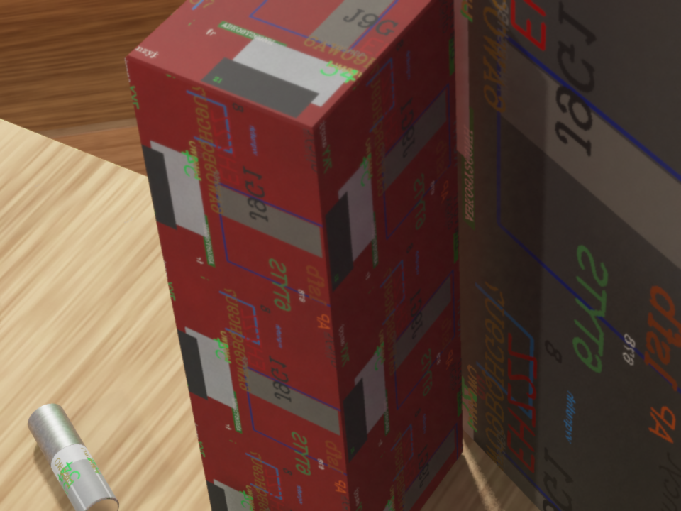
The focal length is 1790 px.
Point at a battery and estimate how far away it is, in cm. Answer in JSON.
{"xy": [71, 460], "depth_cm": 63.3}
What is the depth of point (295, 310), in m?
0.51
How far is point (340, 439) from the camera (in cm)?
54.3
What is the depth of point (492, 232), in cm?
55.5
